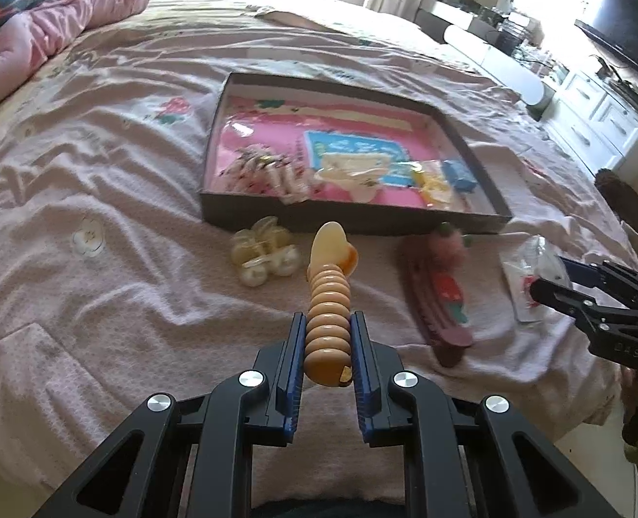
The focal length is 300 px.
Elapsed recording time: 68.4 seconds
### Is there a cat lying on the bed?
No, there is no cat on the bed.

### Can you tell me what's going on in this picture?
A black gripper holds a ribbed orange-tan hair clip above a bed with a pale pink cover, where a dark-rimmed box and other small accessories are lying.

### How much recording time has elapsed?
The elapsed recording time is 68.4 seconds.

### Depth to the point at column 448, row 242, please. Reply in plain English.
That's 9.2 inches.

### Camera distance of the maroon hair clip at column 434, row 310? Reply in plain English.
I'd say 8.0 inches.

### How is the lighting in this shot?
Soft indoor light, brighter at the upper right

